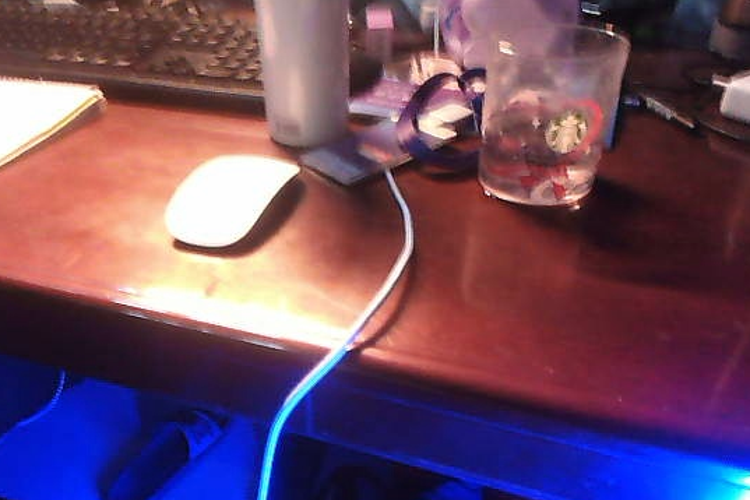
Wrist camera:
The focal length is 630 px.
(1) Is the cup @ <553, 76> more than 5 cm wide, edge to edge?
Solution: Yep
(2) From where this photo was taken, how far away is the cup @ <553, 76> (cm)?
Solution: Maybe 35.1 cm.
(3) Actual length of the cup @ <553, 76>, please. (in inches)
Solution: Probably 4.3 in.
